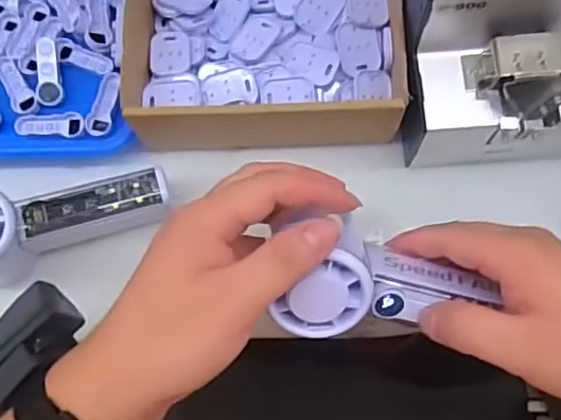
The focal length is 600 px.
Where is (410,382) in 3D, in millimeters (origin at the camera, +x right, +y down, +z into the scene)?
(116, 152, 533)

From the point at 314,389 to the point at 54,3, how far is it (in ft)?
1.268

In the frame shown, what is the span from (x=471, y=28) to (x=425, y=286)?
17.1cm

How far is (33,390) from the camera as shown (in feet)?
0.943

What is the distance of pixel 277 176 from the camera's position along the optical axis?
0.960ft

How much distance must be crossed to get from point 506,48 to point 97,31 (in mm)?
300

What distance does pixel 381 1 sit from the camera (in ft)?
1.409

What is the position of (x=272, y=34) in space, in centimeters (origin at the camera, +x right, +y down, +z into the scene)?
(-0.6, -13.2, 44.5)

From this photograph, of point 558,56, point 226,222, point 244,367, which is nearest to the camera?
point 226,222

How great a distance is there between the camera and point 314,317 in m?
0.316

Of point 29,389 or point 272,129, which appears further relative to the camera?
point 272,129

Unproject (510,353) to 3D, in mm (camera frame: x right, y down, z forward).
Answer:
(112, 70, 290)

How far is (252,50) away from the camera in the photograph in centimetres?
44.3

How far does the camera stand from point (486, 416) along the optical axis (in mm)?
515

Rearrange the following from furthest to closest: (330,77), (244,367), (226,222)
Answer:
(244,367) > (330,77) > (226,222)

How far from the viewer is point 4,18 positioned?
1.564 ft

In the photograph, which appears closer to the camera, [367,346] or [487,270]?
[487,270]

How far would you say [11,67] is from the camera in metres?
0.461

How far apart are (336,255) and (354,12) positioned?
0.209m

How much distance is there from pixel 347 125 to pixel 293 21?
0.090 metres

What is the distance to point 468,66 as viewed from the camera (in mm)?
374

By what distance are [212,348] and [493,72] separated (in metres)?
0.229

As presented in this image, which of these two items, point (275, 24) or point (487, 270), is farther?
point (275, 24)
